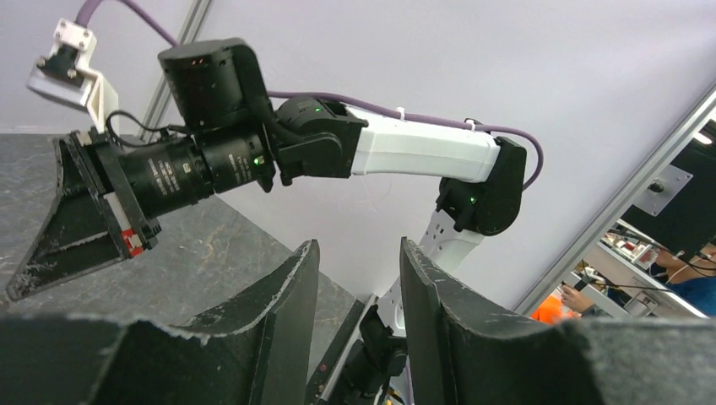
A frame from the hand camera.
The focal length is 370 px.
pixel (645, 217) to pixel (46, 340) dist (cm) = 105.4
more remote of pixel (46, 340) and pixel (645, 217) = pixel (645, 217)
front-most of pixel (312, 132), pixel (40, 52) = pixel (312, 132)
